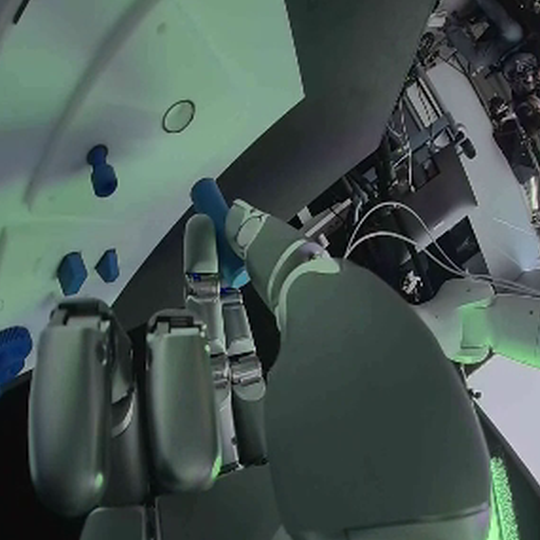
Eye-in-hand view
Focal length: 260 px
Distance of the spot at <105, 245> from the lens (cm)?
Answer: Estimated at 19.4 cm.
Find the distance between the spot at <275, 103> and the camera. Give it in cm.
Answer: The camera is 21.3 cm from the spot at <275, 103>.
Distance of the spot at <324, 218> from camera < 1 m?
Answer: no
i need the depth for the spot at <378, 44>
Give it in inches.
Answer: I'd say 8.5 in.
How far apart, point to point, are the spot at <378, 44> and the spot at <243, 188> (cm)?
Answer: About 21.0 cm apart.
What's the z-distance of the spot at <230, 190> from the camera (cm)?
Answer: It's roughly 30.8 cm from the lens.
